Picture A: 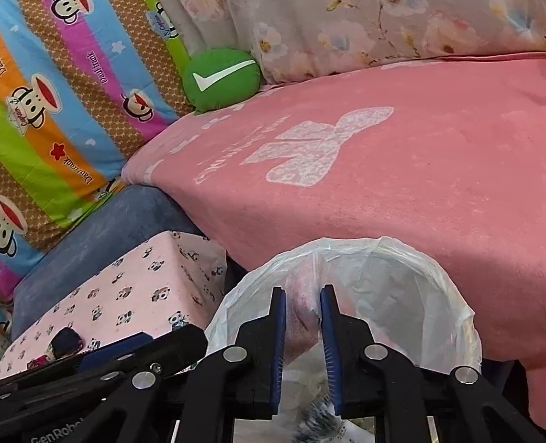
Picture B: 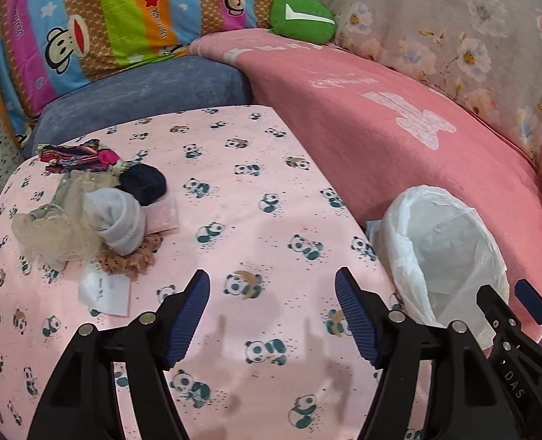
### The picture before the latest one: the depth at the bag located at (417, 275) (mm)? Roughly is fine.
259

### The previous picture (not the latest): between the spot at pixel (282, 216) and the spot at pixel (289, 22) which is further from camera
spot at pixel (289, 22)

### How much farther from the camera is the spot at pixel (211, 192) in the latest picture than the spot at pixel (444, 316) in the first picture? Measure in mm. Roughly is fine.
62

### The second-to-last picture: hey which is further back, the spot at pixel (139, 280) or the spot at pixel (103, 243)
spot at pixel (103, 243)

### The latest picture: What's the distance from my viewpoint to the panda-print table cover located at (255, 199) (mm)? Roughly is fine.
282

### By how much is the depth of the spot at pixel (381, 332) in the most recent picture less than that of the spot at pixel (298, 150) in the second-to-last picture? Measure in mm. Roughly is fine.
439

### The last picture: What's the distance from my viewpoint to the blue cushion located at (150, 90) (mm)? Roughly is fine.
525

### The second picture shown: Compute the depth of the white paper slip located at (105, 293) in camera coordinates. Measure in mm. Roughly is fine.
174

